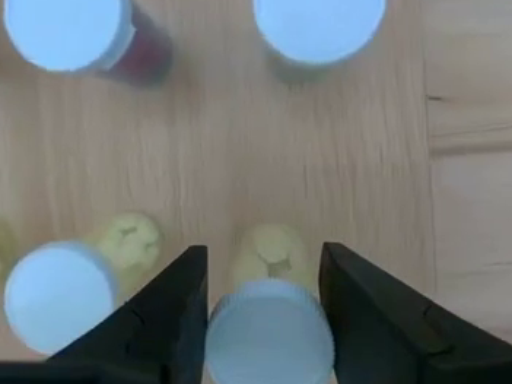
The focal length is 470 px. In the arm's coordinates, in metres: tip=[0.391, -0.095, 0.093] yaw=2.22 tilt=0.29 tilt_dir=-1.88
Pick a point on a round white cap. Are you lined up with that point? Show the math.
Round white cap: pixel (270, 340)
Going straight down, the gripper lands at: (260, 266)
Gap right in the picture ≈ 0.004 m
Gap up in the picture ≈ -0.008 m
Picture right, in the arm's axes = (cos(yaw), sin(yaw)) = (cos(2.22), sin(2.22)) = (-0.605, 0.797)
Picture up, in the arm's axes = (-sin(yaw), cos(yaw)) = (-0.797, -0.605)
Move = gap right * picture right + gap up * picture up = 0.004 * (-0.605, 0.797) + (-0.008) * (-0.797, -0.605) = (0.004, 0.008) m
Target = tip + move = (0.391, -0.095) + (0.004, 0.008) = (0.395, -0.087) m
Distance to move = sqrt(0.004^2 + 0.008^2) = 0.009 m
Lined up (within 0.02 m)? 0.009 < 0.02, so yes
